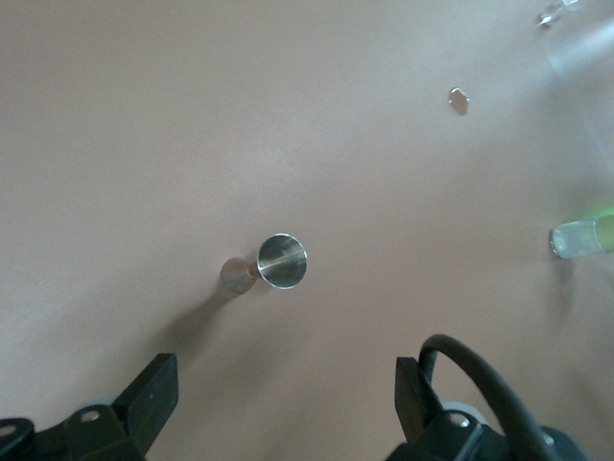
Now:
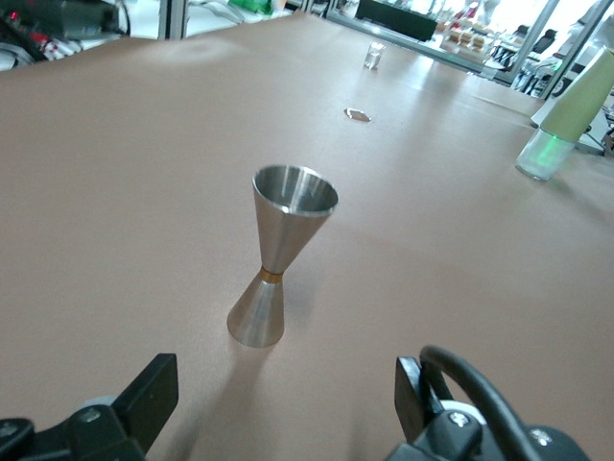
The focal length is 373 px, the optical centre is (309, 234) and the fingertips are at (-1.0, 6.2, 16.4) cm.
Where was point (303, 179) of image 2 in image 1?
[289, 252]
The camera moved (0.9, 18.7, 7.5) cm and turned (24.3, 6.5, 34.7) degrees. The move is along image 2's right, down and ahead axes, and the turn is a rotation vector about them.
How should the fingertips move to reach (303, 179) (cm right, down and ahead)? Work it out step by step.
Match in image 1: (289, 252)
Lens distortion: small
Without the rotation = (289, 252) rotated by (-24.3, -6.5, -34.7) degrees = (310, 439)
Shift in y = 439 - 179 = 260 px
Pixels from centre = 439 - 234 = 205 px
Depth = (focal length * move down - pixels from centre * move ahead) / shift = (373 * 18.7 - 205 * 7.5) / 260 = (6975.1 - 1537.5) / 260 = 5437.6 / 260 = 20.9 cm
Right of the camera = (x - centre x) * depth / focal length = (303 - 309) * 20.9 / 373 = -0.3 cm
Down from the camera = (y - centre y) * depth / focal length = (179 - 234) * 20.9 / 373 = -3.1 cm
From the fingertips = (right, down, depth) - fingertips = (-0.3, -3.1, 20.9) - (-1.0, 6.2, 16.4) = (0.7, -9.3, 4.5) cm
Between the fingers? no
